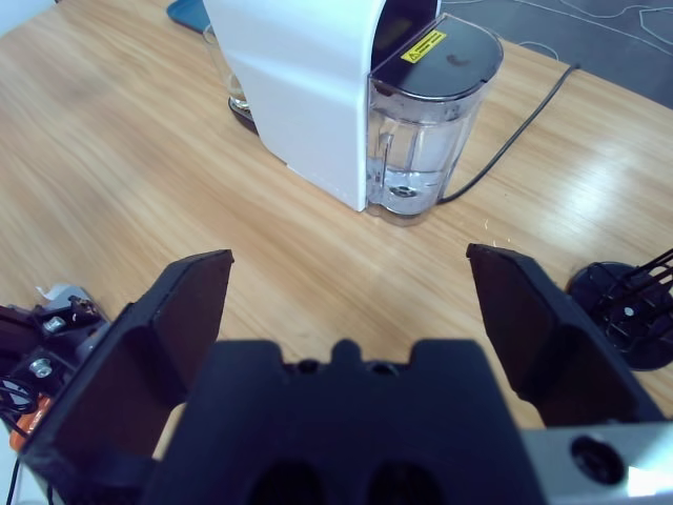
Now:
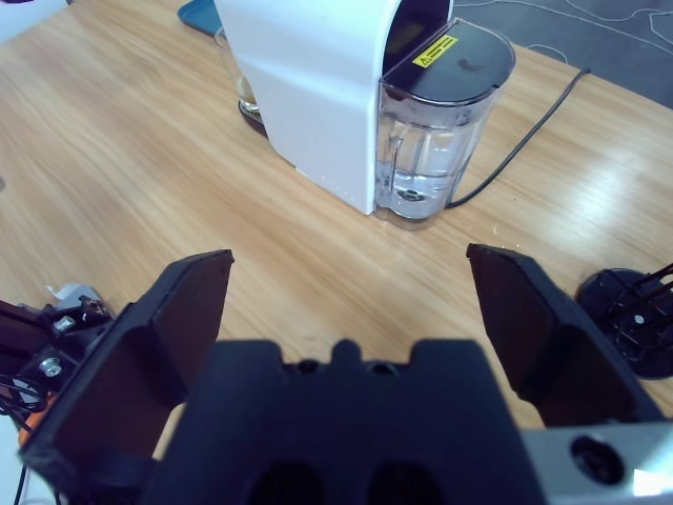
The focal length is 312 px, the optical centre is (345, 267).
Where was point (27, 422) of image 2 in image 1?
[18, 424]
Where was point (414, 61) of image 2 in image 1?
[403, 57]
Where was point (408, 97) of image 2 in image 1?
[397, 92]
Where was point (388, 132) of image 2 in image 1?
[378, 128]
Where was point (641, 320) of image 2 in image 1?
[631, 312]
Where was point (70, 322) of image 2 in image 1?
[60, 322]
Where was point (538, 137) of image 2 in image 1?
[529, 132]
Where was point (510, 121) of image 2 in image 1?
[501, 117]
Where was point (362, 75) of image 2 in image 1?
[350, 71]
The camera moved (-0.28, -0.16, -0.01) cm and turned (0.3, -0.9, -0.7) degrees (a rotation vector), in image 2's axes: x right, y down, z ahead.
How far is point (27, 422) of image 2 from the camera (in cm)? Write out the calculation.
Match in image 1: (18, 424)
Lens distortion: too large to triangulate
Depth by eye ≈ 26.9 cm
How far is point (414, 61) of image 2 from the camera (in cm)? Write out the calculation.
Match in image 1: (403, 57)
Lens distortion: small
Without the rotation = (403, 57) rotated by (-0.3, 0.9, 0.7) degrees = (410, 59)
Shift in x = 410 - 414 = -4 px, too small to triangulate
Depth by eye ≈ 23.2 cm
